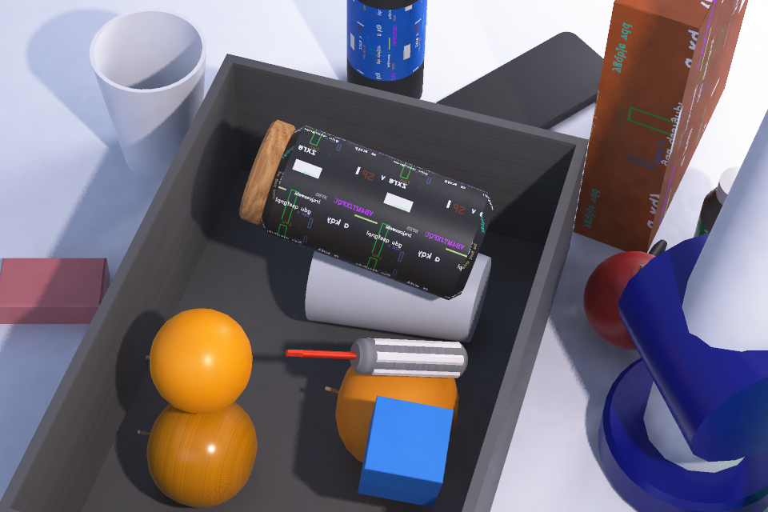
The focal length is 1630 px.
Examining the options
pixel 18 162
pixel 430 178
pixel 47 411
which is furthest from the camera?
pixel 18 162

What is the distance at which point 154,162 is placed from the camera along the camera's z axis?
3.971 ft

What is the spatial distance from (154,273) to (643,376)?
1.094 feet

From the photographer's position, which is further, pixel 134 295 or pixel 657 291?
pixel 134 295

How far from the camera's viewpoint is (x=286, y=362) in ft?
3.709

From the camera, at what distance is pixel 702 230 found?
1.145 meters

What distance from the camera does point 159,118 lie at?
1.164 metres

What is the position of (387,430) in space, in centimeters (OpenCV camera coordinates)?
(0.2, 10.4, 97.1)

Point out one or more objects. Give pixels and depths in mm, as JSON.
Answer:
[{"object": "phone", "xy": [537, 84], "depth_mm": 1285}, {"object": "cup", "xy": [149, 64], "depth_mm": 1218}]

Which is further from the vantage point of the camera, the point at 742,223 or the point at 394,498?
the point at 394,498

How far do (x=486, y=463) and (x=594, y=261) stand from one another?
28.3 centimetres

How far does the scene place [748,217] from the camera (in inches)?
34.58

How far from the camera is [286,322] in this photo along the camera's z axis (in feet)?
3.776

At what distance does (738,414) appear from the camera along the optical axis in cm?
95.4

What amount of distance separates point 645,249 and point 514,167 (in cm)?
12.3

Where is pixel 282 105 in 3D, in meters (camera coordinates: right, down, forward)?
(-0.073, -0.107, 1.160)

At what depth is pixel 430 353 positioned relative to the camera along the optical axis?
3.326ft

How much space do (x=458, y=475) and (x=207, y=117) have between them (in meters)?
0.296
